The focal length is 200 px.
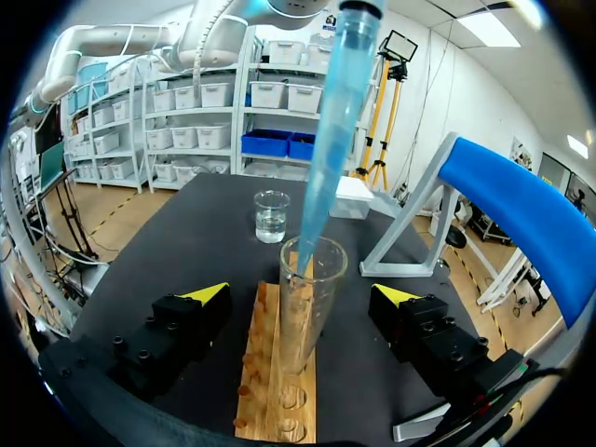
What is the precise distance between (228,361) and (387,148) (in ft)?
8.096

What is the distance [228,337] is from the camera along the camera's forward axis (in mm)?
203

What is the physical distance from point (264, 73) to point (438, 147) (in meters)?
2.346

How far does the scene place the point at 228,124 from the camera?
170.9 centimetres

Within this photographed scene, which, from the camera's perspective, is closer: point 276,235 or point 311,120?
point 276,235

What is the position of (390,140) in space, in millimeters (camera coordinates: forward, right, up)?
(2070, 1067, 932)

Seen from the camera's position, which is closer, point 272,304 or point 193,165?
point 272,304

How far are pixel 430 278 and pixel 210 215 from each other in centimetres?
50.1

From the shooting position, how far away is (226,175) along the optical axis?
0.624 metres

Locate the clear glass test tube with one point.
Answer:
[313,306]

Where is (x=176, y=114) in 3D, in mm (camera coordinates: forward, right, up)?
(1449, -1239, 1021)

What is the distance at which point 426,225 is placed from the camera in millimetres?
2153

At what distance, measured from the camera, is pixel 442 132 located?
6.435 ft

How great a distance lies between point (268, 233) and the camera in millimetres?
356

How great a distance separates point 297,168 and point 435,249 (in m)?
1.923

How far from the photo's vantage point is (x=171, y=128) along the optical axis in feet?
5.037

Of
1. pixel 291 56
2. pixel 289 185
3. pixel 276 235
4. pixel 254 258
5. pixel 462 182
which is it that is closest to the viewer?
pixel 462 182

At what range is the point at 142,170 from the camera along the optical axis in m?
1.916
